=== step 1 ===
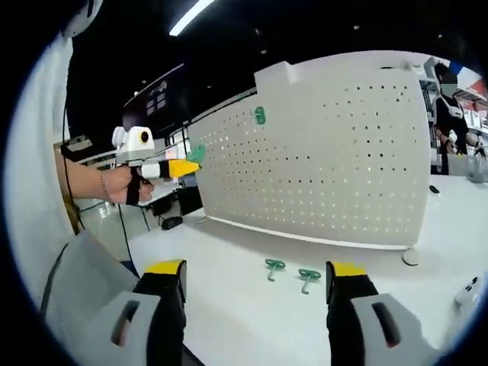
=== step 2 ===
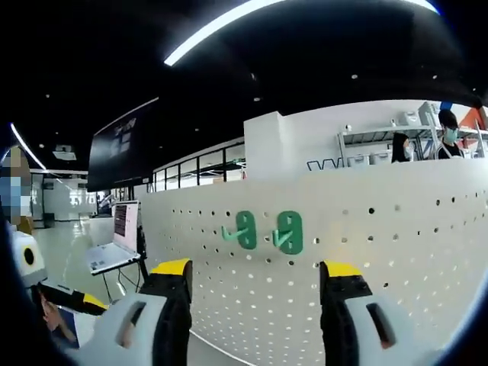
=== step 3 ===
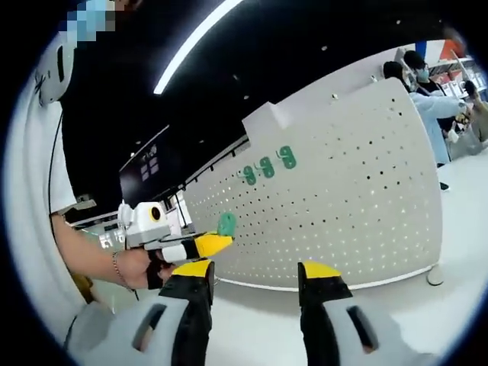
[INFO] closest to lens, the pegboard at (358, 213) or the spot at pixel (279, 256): pegboard at (358, 213)
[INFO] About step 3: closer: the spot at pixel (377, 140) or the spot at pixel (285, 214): spot at pixel (377, 140)
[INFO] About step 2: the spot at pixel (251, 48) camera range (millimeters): 1483
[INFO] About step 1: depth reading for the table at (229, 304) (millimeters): 222
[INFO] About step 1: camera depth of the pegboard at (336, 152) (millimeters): 283
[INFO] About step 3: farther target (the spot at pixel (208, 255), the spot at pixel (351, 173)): spot at pixel (351, 173)
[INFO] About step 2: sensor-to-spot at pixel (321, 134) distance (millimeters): 2426
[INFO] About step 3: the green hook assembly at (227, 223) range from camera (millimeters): 209
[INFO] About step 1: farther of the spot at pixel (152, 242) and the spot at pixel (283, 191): spot at pixel (152, 242)
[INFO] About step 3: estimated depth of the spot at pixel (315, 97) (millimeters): 2341
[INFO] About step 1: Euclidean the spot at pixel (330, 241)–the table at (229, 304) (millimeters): 265
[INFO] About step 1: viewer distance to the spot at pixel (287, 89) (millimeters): 301
